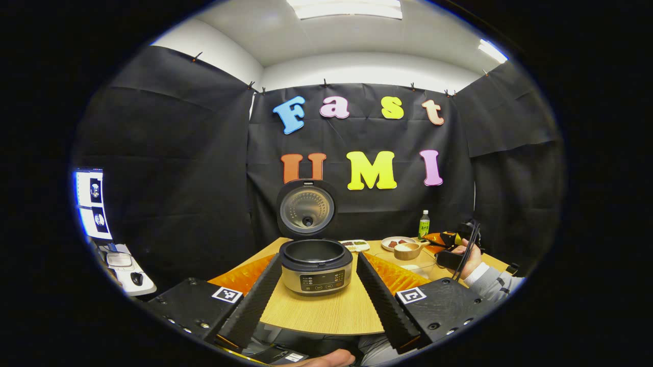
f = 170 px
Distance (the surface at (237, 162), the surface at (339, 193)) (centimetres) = 70.4
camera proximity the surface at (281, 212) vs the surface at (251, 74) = surface at (281, 212)
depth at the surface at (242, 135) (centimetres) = 96.3
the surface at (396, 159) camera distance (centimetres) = 98.9
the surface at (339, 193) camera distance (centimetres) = 103.0
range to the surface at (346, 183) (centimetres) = 103.1
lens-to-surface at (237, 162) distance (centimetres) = 94.3
